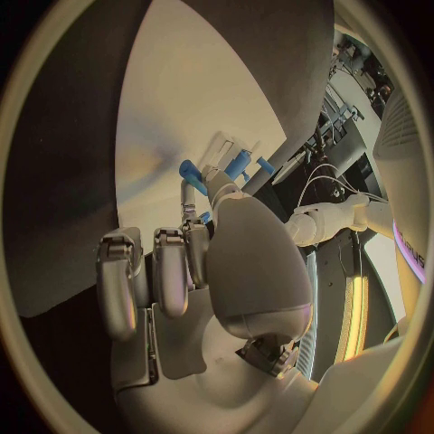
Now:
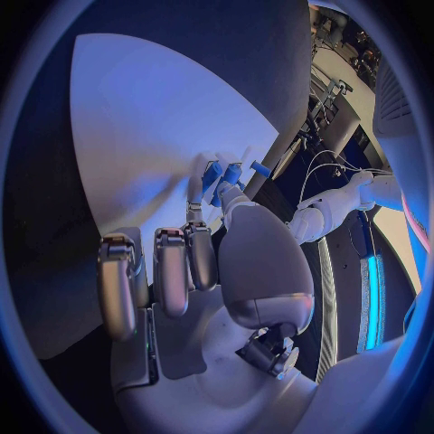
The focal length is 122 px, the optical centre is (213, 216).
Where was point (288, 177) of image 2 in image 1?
[288, 186]
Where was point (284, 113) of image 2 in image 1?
[294, 120]
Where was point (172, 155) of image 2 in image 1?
[198, 124]
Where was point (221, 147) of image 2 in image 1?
[237, 133]
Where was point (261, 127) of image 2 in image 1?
[273, 126]
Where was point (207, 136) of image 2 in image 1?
[228, 119]
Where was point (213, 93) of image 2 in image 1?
[242, 83]
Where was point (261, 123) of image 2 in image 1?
[273, 123]
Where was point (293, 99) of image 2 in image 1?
[305, 110]
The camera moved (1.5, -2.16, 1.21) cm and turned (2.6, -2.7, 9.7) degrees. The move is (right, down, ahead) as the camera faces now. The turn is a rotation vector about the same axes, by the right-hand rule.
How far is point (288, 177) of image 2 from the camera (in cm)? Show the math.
Match in image 1: (288, 186)
Lens distortion: too large to triangulate
Estimated depth: about 201.6 cm
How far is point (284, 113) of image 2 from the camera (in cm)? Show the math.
Match in image 1: (294, 120)
Lens distortion: too large to triangulate
Estimated depth: about 22.3 cm
